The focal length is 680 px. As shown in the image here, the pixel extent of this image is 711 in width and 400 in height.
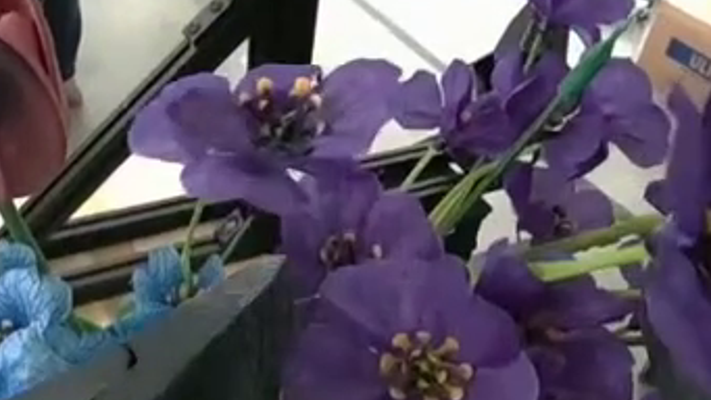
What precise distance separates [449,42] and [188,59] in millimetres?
2427

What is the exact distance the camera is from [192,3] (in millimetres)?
2778

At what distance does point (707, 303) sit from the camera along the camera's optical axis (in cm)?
7.6

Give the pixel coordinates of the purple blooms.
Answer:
(432, 361)

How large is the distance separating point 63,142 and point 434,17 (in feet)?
9.447

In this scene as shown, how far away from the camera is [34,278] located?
157mm

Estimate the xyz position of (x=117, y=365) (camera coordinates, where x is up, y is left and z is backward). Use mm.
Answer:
(-17, 24, -71)

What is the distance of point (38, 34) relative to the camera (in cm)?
14.4

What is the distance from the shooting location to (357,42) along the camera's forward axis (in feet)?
8.847

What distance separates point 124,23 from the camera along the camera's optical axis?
100.69 inches

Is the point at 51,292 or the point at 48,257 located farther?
the point at 48,257

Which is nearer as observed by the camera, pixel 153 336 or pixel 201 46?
pixel 153 336

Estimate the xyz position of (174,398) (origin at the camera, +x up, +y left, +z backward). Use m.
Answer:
(-0.020, 0.018, -0.071)

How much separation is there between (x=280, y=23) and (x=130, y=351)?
375 millimetres

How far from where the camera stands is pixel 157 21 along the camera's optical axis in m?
2.598

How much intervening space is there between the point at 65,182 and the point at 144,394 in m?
0.393

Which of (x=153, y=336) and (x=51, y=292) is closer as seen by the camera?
(x=153, y=336)

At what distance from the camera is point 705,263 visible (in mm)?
77
